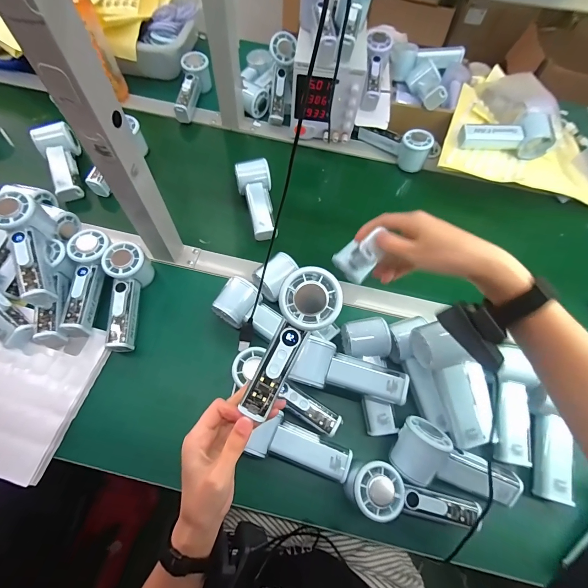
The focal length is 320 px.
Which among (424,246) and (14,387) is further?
(14,387)

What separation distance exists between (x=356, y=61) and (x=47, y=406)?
70.9 centimetres

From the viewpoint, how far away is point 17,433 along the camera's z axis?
400 mm

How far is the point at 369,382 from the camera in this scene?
1.306 ft

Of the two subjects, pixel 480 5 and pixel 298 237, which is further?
pixel 480 5

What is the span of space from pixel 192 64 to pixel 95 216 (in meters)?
0.404

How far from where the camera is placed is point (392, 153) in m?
0.660

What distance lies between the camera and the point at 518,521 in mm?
434

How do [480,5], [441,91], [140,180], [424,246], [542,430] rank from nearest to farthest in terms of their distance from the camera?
[424,246], [140,180], [542,430], [441,91], [480,5]

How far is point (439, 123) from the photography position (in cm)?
65.7

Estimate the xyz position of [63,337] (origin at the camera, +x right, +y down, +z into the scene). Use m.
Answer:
(-0.318, 0.060, 0.437)

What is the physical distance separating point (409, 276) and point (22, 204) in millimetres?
541

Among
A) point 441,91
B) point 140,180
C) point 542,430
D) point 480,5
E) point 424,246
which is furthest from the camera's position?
point 480,5

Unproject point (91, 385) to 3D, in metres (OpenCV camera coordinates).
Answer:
(-0.280, 0.126, 0.438)

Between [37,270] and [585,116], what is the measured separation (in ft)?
4.105

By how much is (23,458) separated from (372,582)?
509 mm

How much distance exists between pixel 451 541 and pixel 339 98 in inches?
27.10

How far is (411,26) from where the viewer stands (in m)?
2.131

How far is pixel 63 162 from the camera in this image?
23.04 inches

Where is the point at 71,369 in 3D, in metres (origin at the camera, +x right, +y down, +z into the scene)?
(-0.308, 0.104, 0.438)

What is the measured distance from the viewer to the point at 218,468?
27.9cm

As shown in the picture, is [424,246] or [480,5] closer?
[424,246]

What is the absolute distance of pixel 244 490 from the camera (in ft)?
1.392
